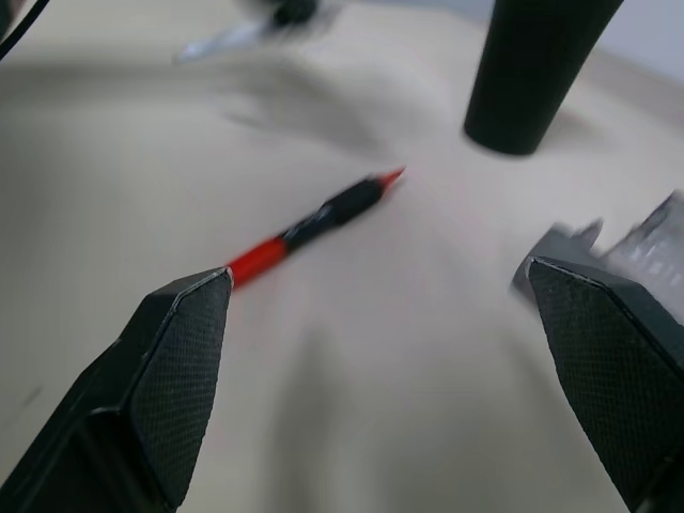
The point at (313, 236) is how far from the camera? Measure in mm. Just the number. 204
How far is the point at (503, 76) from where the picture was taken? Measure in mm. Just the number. 278
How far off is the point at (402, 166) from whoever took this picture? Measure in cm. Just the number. 27.4
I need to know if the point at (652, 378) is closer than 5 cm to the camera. no
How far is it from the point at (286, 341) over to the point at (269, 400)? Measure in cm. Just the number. 2.5
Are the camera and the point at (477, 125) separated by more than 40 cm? no
